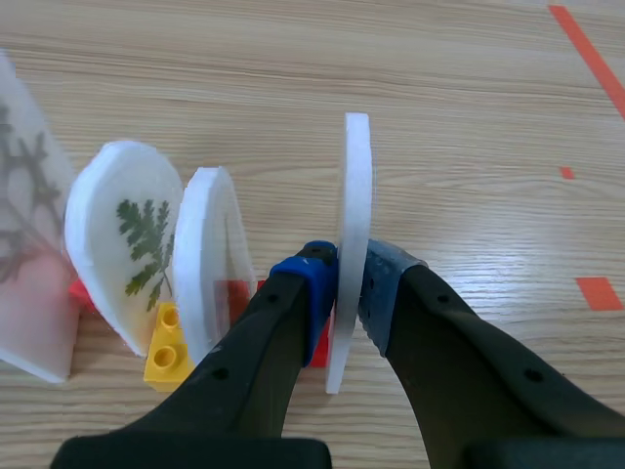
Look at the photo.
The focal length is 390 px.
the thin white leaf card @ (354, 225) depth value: 11 cm.
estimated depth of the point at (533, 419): 7 cm.
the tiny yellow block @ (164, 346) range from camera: 14 cm.
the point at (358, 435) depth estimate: 15 cm.
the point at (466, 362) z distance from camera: 9 cm.
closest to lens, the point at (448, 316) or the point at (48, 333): The point at (448, 316).
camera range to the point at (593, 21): 37 cm.
